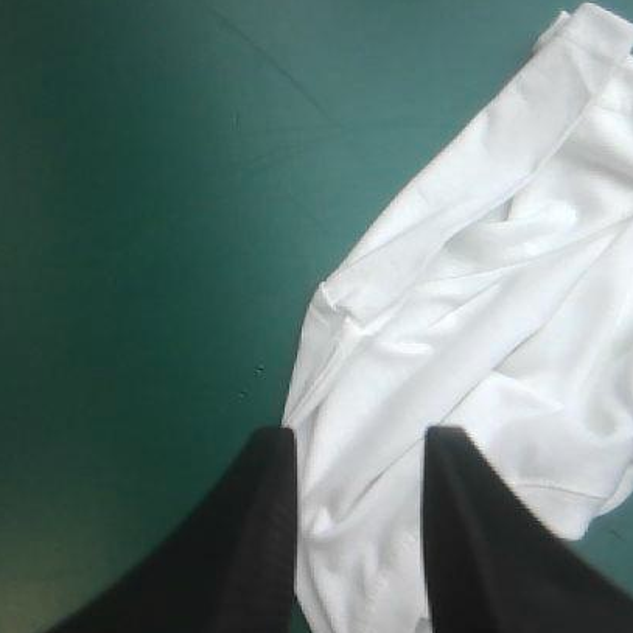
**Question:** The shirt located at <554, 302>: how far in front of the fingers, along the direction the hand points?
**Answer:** 22.9 centimetres

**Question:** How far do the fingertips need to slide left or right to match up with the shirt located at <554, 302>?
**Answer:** 9.1 centimetres right

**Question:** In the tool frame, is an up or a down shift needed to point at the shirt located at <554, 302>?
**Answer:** down

